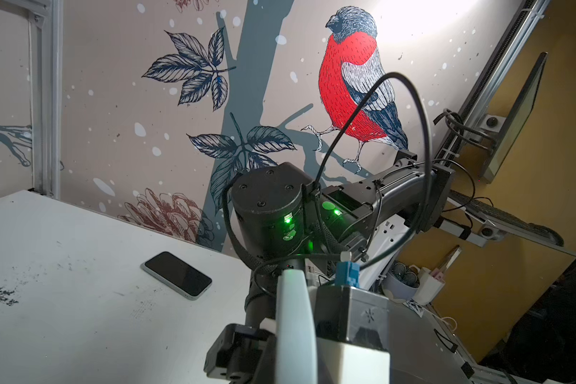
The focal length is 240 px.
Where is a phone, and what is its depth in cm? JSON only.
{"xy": [164, 266], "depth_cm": 56.8}
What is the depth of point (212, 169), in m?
0.670
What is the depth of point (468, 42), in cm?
57.8
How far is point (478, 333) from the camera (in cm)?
104.6
